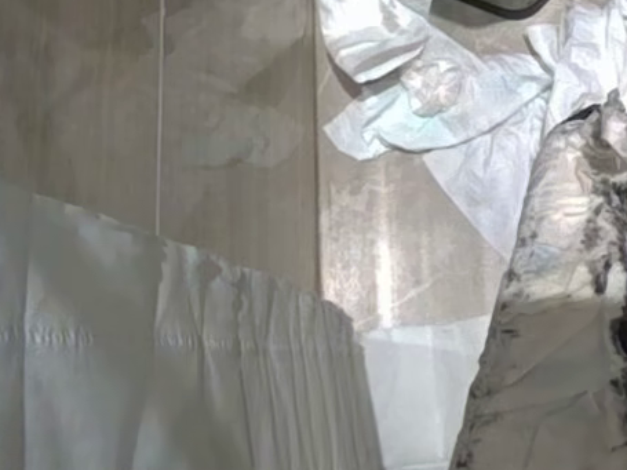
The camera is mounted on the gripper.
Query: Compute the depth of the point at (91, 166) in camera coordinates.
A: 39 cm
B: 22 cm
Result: A
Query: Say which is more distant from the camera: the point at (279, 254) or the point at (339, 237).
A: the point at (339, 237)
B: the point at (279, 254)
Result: A
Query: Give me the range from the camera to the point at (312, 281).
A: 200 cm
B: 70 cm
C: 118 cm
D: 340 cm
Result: B
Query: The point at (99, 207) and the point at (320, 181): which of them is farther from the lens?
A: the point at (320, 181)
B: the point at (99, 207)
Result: A
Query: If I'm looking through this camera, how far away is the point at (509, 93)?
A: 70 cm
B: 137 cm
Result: A
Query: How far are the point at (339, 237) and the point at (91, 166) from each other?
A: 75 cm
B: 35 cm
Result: B
